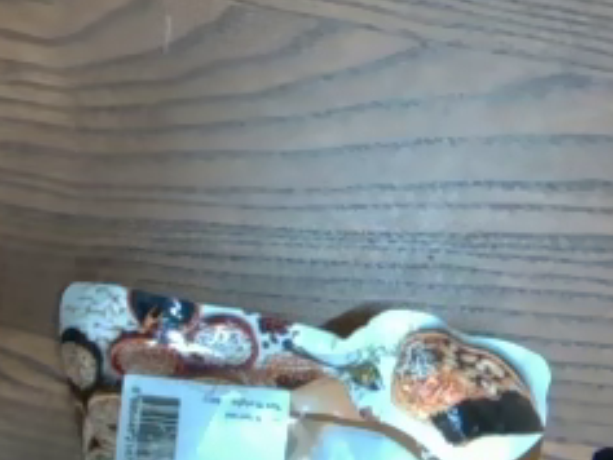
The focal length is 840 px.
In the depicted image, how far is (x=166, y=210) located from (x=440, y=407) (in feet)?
0.34

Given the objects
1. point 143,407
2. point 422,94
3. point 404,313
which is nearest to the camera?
point 143,407

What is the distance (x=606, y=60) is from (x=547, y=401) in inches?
4.48

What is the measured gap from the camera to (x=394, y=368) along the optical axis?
0.850 feet

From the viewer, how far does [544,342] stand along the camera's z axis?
290 mm

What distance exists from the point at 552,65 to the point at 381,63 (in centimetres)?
5.6

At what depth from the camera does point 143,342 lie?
25.2 centimetres

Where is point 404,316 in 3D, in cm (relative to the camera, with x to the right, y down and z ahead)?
(2.8, 2.6, 26.7)

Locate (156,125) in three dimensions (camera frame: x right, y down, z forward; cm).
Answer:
(-5.1, -3.5, 27.6)

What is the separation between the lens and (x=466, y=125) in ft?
0.95

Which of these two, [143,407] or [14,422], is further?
[14,422]

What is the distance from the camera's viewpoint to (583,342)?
29.2 centimetres

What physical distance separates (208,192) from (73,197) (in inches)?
1.77

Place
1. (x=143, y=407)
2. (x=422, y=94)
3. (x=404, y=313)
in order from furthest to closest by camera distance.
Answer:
(x=422, y=94) → (x=404, y=313) → (x=143, y=407)

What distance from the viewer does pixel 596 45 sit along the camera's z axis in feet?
0.97

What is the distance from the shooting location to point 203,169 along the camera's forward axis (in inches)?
10.94

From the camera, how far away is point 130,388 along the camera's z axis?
244 mm

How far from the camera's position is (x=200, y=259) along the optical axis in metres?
0.28

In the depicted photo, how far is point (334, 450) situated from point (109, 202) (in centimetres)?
10.5

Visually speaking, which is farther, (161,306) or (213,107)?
(213,107)

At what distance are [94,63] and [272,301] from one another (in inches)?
3.91

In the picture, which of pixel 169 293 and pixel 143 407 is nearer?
pixel 143 407

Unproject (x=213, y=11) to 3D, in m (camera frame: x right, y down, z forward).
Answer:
(-0.032, -0.074, 0.280)
